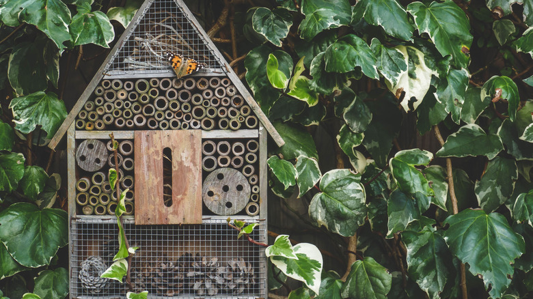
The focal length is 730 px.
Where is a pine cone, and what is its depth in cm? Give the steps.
Pixel: (206, 276)
Opposite edges: (198, 254), (210, 295)
Size in the image = √((210 - 198)² + (295 - 254)²) = 43 px
True size ≈ 6.4 cm
Distance = focal length · true size / size in the image = 730 · 6.4 / 43 = 108.7 cm
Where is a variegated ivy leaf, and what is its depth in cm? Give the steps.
Pixel: (412, 78)
Opposite edges: (409, 110), (415, 48)
Size in the image = √((415 - 409)² + (110 - 48)²) = 62 px
True size ≈ 9.6 cm
Distance = focal length · true size / size in the image = 730 · 9.6 / 62 = 113.0 cm
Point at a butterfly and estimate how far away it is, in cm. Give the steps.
Pixel: (184, 64)
Opposite edges: (167, 59), (201, 69)
Size in the image = √((201 - 167)² + (69 - 59)²) = 35 px
True size ≈ 5.2 cm
Distance = focal length · true size / size in the image = 730 · 5.2 / 35 = 108.5 cm
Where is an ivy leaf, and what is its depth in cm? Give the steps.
Pixel: (339, 203)
Opposite edges: (338, 233), (342, 169)
Size in the image = √((342 - 338)² + (233 - 169)²) = 64 px
True size ≈ 10.1 cm
Distance = focal length · true size / size in the image = 730 · 10.1 / 64 = 115.2 cm
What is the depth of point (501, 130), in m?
1.195
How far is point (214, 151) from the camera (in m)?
1.093
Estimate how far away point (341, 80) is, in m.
1.144
